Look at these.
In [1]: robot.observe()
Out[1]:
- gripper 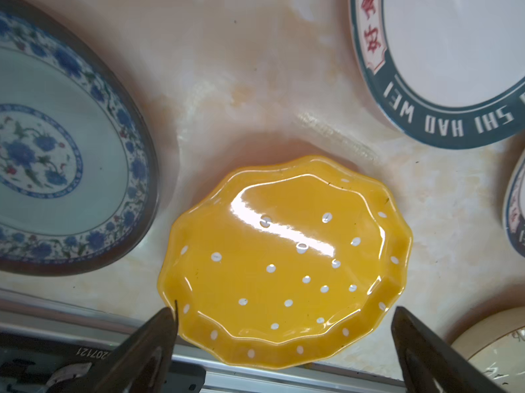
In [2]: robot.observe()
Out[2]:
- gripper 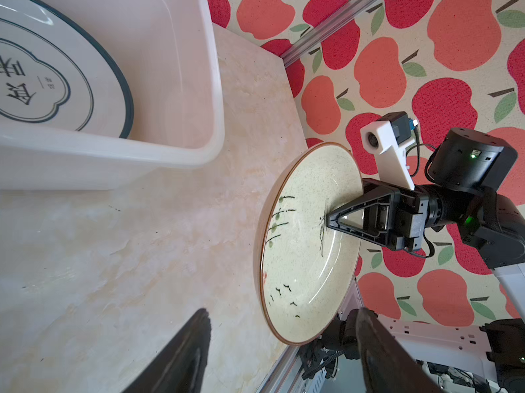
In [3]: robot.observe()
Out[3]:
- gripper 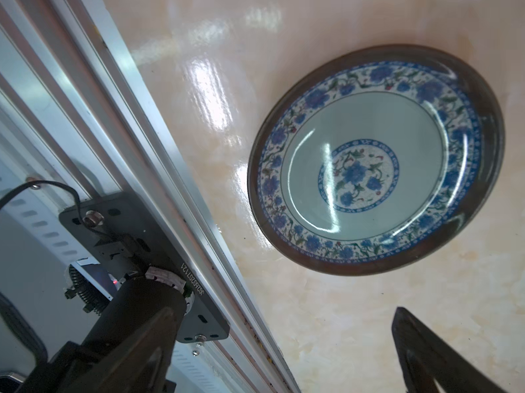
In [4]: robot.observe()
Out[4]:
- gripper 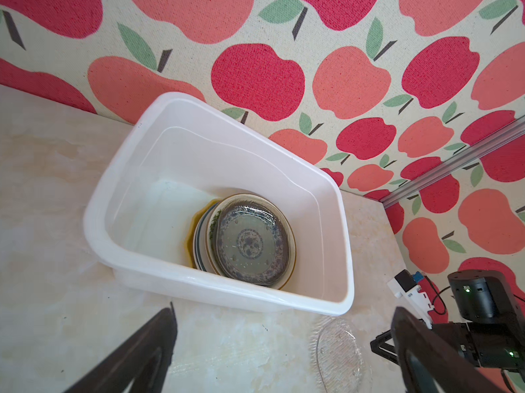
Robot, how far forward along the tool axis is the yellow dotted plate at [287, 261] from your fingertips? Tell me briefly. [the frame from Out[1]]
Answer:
8.0 cm more.
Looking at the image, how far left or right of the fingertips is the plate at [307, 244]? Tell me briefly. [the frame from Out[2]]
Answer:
2.8 cm right, more or less.
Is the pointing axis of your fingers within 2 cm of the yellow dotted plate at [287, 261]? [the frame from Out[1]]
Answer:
no
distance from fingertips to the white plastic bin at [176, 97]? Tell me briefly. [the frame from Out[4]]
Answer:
It measures 30.1 cm.
